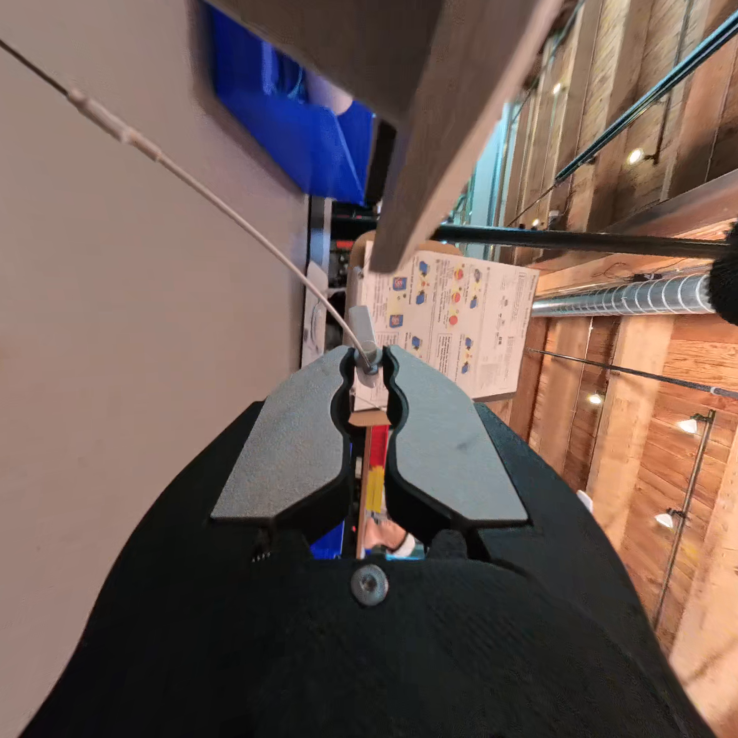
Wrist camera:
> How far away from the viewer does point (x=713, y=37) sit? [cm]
230.9
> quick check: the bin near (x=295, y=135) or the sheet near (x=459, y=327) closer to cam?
bin
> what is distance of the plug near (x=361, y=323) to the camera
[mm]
148
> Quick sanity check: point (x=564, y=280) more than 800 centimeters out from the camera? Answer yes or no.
no
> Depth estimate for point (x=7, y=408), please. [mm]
138
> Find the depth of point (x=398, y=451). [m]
0.079
